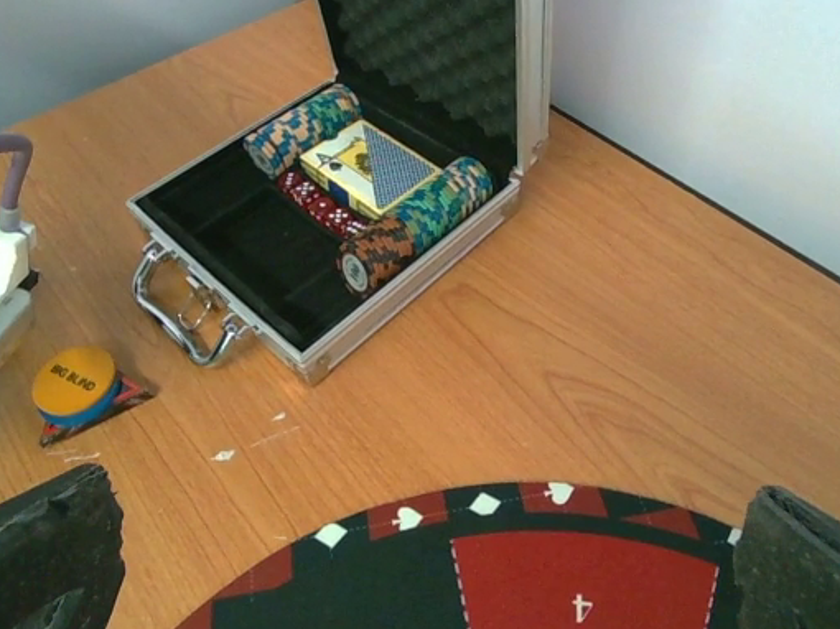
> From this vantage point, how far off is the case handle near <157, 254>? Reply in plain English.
It's roughly 17.5 inches from the lens.
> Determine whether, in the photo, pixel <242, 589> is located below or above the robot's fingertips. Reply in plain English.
In the photo, pixel <242, 589> is below the robot's fingertips.
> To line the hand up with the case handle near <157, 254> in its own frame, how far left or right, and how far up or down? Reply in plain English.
Shift 7.6 inches left and 4.6 inches down.
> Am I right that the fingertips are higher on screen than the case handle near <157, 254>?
No.
